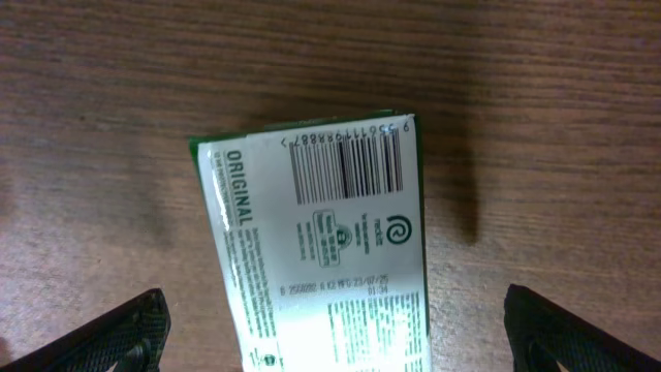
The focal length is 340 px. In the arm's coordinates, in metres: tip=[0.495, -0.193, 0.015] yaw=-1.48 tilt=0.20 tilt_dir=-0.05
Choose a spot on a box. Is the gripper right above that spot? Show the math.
Box: pixel (313, 184)
Where the gripper would land: (326, 307)
Offset right in the picture ≈ -0.003 m
Offset up in the picture ≈ 0.037 m
Picture right, in the arm's axes = (cos(yaw), sin(yaw)) = (cos(-1.48), sin(-1.48)) = (0.091, -0.996)
Picture up, in the arm's axes = (-sin(yaw), cos(yaw)) = (0.996, 0.091)
Move = offset right · picture right + offset up · picture up = -0.003 · (0.091, -0.996) + 0.037 · (0.996, 0.091) = (0.037, 0.006) m
Goal = tip + move = (0.495, -0.193) + (0.037, 0.006) = (0.532, -0.187) m
Length of the move = √(0.037² + 0.006²) = 0.037 m
Lined up (within 0.02 m)? 0.037 ≥ 0.02, so no
